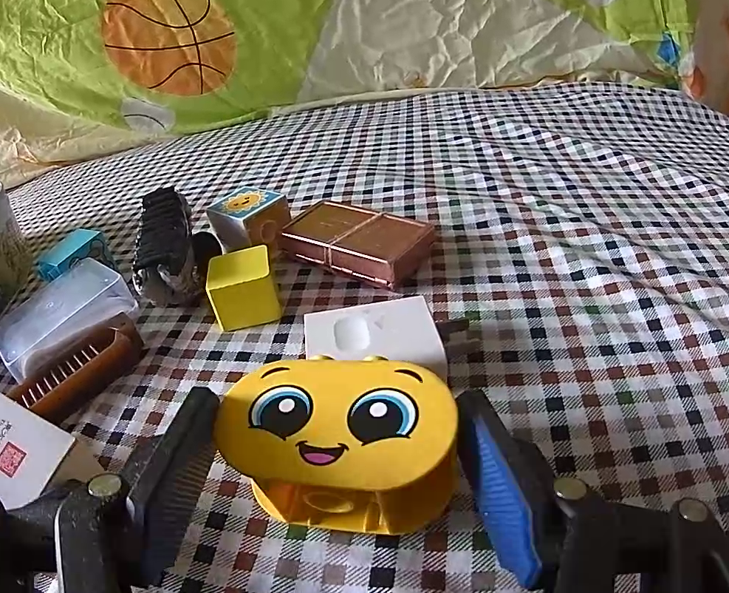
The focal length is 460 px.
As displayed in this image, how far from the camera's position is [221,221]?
0.771 ft

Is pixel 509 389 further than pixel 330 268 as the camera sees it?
No

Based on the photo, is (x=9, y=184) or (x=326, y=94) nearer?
(x=326, y=94)

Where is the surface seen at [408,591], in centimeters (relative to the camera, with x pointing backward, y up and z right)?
(-10.3, -7.9, 1.3)

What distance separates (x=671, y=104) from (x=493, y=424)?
0.445m

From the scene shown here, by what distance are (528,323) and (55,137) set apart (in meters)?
0.611

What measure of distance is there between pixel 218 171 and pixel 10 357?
0.258m

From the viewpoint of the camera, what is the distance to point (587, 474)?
0.123 meters

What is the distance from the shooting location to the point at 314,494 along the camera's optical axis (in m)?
0.105

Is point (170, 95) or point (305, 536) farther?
point (170, 95)

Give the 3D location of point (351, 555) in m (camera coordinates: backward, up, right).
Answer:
(-0.114, -0.073, -0.002)

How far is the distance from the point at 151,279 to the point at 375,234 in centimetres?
10.8

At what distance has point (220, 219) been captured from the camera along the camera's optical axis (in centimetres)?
23.5

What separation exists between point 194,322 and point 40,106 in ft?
1.597

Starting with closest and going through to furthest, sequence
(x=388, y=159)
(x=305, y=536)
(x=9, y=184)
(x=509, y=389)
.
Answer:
(x=305, y=536) < (x=509, y=389) < (x=388, y=159) < (x=9, y=184)

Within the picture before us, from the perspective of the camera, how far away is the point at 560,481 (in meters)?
0.077

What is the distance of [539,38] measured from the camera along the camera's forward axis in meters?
0.413

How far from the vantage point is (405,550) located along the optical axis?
113 mm

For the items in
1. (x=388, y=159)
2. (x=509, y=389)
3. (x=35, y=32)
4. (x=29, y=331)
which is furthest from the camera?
(x=35, y=32)

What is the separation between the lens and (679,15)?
1.167ft

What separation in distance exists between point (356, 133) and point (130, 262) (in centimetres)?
23.3

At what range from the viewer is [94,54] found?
40.0cm

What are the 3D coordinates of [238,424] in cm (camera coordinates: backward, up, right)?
(-10.9, -3.3, -3.2)
